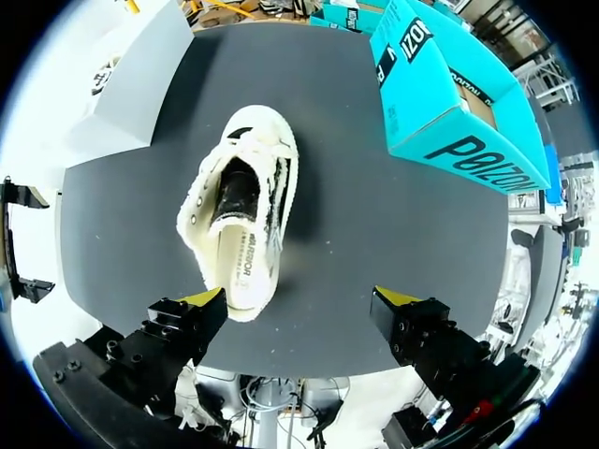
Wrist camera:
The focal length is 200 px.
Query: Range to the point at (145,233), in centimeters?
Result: 24.0 cm
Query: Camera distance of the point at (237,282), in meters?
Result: 0.222 m
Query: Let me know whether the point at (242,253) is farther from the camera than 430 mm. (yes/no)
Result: No
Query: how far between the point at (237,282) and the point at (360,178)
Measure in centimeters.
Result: 21.2 cm
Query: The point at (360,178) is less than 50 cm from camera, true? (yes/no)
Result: Yes
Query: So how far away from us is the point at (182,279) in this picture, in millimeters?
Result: 245 mm
